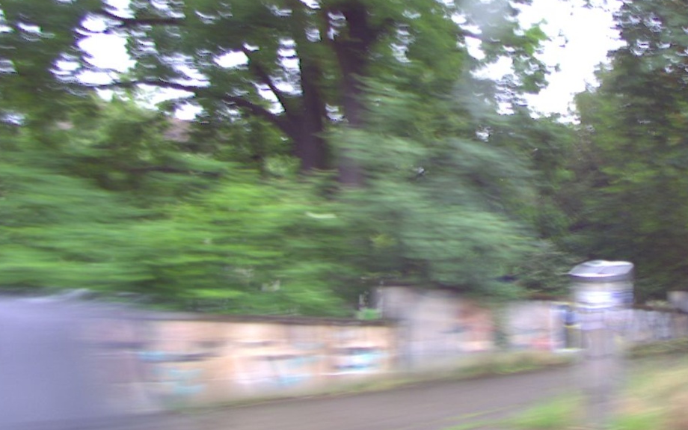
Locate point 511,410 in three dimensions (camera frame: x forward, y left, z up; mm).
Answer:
(8928, -2076, -2335)

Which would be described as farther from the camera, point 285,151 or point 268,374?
point 285,151

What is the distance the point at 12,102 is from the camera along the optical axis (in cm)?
2764

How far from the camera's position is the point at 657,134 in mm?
21211

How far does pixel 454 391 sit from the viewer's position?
10515 millimetres

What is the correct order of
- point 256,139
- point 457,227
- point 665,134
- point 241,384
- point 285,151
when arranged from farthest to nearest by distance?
point 285,151 > point 256,139 > point 665,134 > point 457,227 > point 241,384

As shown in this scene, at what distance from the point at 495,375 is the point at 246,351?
487cm

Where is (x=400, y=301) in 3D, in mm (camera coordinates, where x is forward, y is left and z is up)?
(11874, -915, -1322)

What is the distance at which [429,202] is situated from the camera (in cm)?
1257

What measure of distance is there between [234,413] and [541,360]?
25.6 ft

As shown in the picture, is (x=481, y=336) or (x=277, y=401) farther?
(x=481, y=336)

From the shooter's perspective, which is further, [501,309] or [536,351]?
[536,351]

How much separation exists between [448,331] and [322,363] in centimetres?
294

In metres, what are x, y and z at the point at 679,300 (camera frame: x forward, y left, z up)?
(20.56, -9.83, -2.35)

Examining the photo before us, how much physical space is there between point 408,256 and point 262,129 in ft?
47.1

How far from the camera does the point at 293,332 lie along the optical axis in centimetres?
1033

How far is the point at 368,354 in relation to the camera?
11.3 m

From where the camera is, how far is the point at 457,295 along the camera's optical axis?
42.3ft

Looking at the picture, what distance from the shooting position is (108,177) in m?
26.3

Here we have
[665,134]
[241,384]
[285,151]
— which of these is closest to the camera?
[241,384]

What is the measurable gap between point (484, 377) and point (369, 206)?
3.46 meters

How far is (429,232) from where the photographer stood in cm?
1160

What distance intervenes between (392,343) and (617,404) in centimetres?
484
